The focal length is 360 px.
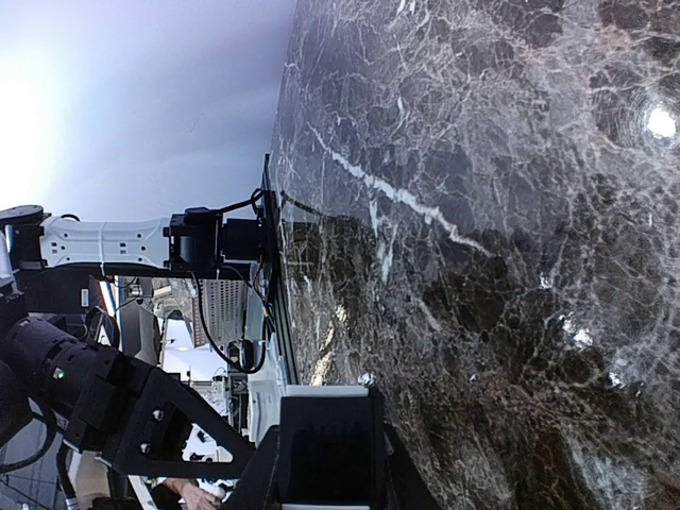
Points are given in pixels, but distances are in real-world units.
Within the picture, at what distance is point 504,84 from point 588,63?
0.031 m

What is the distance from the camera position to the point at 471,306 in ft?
0.345

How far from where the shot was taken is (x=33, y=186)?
0.582 meters

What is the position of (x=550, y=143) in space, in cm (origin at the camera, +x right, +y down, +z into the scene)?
(5.4, -2.7, 7.5)

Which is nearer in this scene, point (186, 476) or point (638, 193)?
point (638, 193)

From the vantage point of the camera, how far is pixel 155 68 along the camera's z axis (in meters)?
0.514

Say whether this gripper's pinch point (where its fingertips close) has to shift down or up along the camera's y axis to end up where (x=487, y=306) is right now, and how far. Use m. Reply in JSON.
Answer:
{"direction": "up", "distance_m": 0.037}

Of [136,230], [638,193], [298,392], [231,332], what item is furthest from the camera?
[231,332]

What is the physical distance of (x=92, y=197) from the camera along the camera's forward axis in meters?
0.642

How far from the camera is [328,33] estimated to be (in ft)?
0.901

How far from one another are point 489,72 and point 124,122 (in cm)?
65.9

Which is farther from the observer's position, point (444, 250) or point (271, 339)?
point (271, 339)

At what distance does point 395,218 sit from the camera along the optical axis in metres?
0.156

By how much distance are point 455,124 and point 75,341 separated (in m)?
0.262

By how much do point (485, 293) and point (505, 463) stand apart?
50mm

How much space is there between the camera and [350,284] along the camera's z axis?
208 millimetres

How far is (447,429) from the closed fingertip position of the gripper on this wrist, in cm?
4.4

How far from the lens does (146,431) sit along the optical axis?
6.57 inches

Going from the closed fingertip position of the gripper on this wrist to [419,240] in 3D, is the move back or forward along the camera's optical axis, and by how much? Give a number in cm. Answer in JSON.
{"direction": "forward", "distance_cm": 4.4}

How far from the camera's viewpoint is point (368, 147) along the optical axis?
18.9 centimetres

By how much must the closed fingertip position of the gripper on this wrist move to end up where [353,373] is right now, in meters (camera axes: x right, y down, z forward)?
(0.013, 0.014, 0.105)

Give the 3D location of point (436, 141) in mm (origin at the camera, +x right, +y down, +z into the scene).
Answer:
(39, -42, 126)

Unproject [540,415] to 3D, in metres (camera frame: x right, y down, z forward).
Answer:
(0.052, 0.039, 0.074)

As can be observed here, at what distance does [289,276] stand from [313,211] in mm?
116

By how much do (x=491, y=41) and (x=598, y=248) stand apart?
0.072m

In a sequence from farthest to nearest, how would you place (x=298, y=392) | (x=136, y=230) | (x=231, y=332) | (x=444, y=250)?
1. (x=231, y=332)
2. (x=136, y=230)
3. (x=444, y=250)
4. (x=298, y=392)

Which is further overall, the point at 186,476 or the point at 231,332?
the point at 231,332
